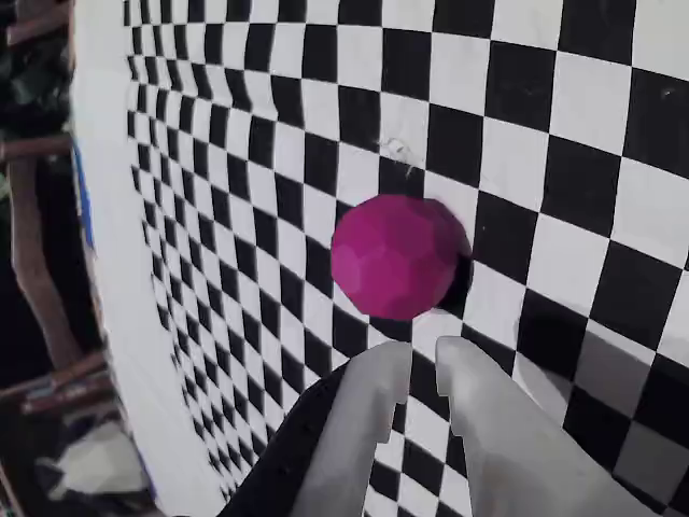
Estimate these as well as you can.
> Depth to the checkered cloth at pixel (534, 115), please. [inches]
~5.3 inches
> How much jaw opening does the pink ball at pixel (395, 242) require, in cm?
~3.3 centimeters
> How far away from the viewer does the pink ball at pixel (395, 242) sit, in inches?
~5.7 inches
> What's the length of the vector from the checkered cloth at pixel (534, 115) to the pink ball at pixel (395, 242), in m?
~0.046 meters
